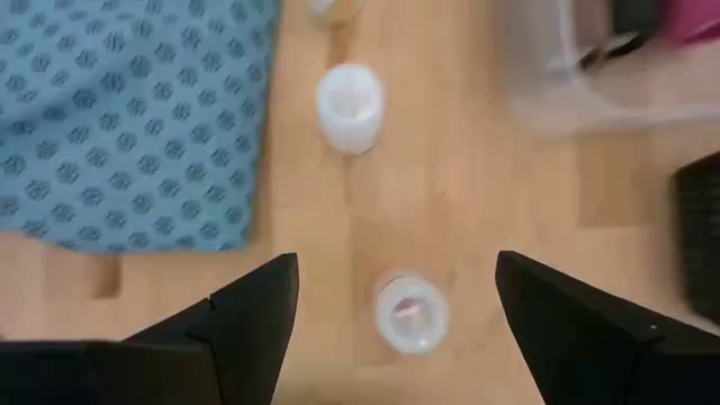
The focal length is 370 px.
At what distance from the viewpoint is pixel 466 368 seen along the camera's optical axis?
22.6 cm

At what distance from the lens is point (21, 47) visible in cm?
18.0

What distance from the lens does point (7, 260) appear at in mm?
234

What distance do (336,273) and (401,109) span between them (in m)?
0.111

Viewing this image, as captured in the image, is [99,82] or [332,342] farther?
[332,342]

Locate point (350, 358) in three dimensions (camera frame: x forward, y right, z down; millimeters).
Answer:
(226, -7, 96)

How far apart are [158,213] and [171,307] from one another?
74 millimetres

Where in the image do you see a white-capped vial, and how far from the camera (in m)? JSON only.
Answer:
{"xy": [411, 312], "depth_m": 0.175}

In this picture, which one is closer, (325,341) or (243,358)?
(243,358)

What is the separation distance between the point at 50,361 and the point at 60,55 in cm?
20.6

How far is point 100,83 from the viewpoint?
17.9 cm

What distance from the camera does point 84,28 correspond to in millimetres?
182

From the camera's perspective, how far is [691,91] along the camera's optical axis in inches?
8.93

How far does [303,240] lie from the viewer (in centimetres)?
22.9

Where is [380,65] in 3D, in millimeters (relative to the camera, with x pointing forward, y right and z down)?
(231, 13, -88)

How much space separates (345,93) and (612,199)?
0.595 feet

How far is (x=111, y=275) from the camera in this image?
232mm
